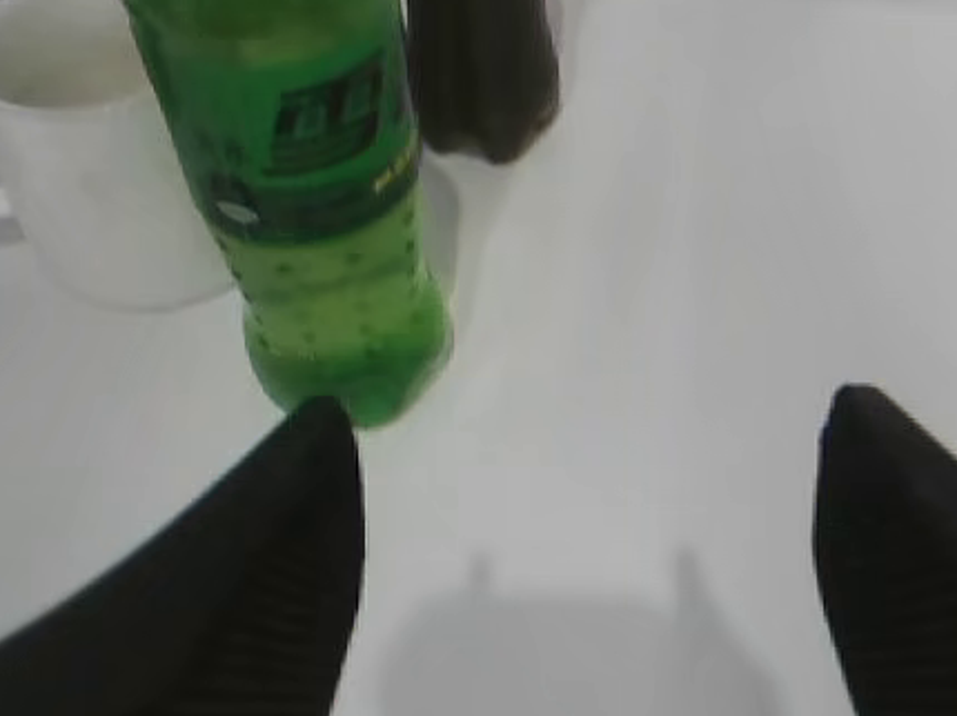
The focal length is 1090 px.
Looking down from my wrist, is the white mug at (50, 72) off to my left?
Yes.
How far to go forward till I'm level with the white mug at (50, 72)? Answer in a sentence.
Along the gripper's pointing direction, the white mug at (50, 72) lies ahead of the fingertips by 26.0cm.
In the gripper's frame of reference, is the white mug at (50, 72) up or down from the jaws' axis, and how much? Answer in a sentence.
The gripper's vertical error to the white mug at (50, 72), expressed in its own frame, is 2.4cm down.
